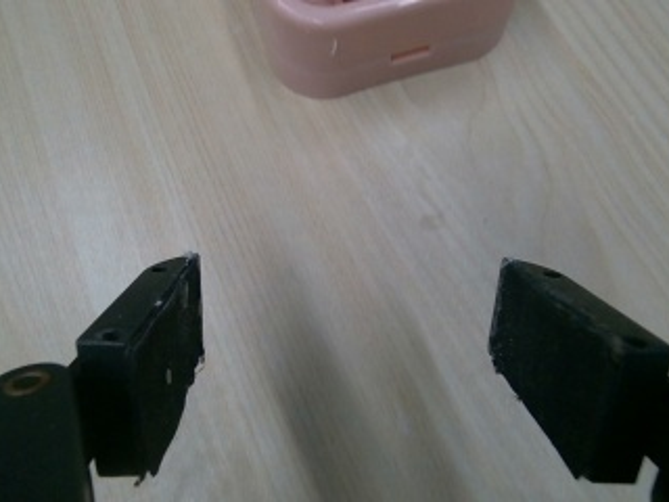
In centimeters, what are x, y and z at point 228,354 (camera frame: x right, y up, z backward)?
(-3.2, -3.1, -13.5)

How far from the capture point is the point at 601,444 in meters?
0.07

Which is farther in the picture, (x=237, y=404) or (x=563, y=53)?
(x=563, y=53)

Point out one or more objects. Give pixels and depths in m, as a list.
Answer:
- pink soap dish (383,38): 0.140 m

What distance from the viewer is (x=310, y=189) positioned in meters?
0.15

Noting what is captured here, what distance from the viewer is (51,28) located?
16.6 cm

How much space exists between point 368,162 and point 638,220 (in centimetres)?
8.7

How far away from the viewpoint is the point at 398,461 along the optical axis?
0.424ft

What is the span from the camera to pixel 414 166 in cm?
15.3

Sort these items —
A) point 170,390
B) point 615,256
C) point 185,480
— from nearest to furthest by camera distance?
1. point 170,390
2. point 185,480
3. point 615,256

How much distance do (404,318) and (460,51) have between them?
0.09 m

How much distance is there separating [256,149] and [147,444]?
107 mm

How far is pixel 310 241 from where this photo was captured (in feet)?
0.48

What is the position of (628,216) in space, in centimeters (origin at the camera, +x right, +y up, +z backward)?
(9.3, 1.1, -15.1)

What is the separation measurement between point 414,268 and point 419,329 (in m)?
0.02

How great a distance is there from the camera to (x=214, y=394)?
0.434 feet

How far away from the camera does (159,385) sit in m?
0.07

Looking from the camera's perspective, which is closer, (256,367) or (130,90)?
(256,367)
